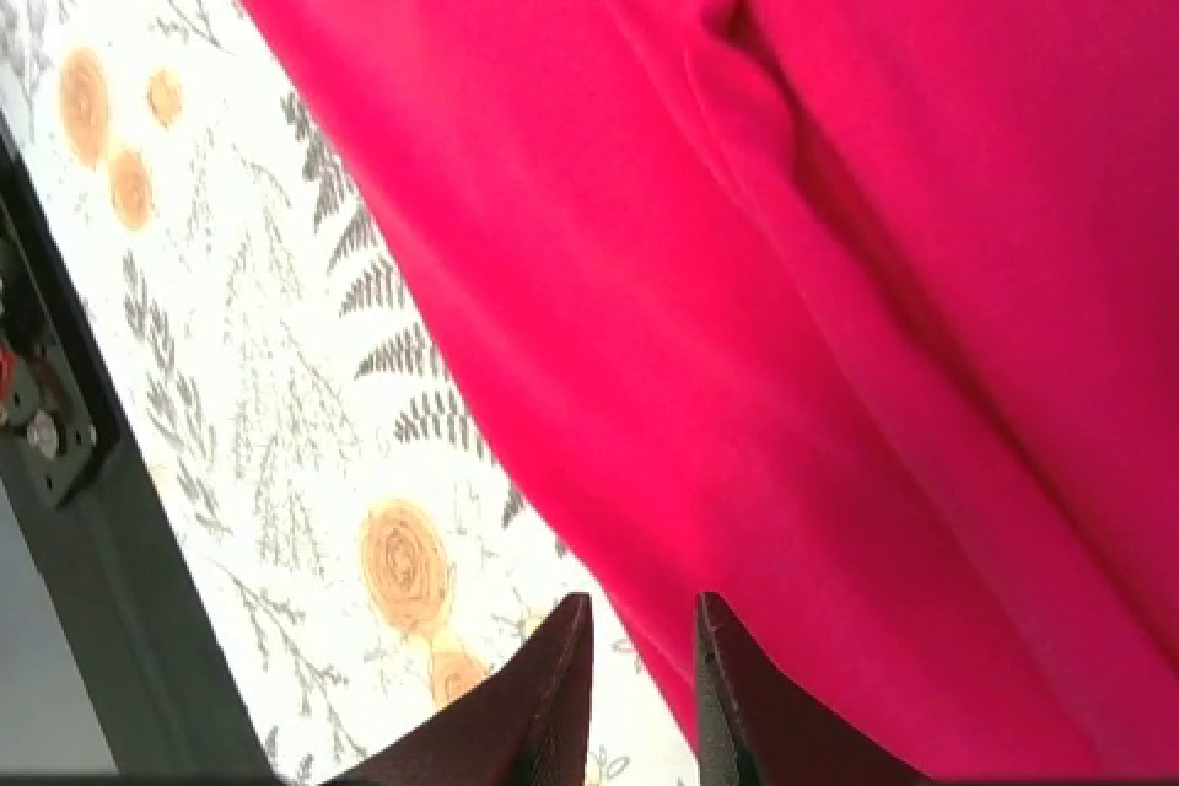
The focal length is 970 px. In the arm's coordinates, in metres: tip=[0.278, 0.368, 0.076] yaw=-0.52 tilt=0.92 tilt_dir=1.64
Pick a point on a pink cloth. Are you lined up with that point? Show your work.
Pink cloth: at (924, 271)
Going straight down, the gripper lands at: (794, 557)
Gap right in the picture ≈ 0.026 m
Gap up in the picture ≈ 0.053 m
Picture right, in the arm's axes = (cos(yaw), sin(yaw)) = (cos(-0.52), sin(-0.52)) = (0.868, -0.497)
Picture up, in the arm's axes = (-sin(yaw), cos(yaw)) = (0.497, 0.868)
Move = gap right · picture right + gap up · picture up = 0.026 · (0.868, -0.497) + 0.053 · (0.497, 0.868) = (0.049, 0.033) m
New position = tip + move = (0.278, 0.368) + (0.049, 0.033) = (0.327, 0.401) m
Distance to move = √(0.049² + 0.033²) = 0.059 m
Lined up (within 0.02 m)? 0.059 ≥ 0.02, so no
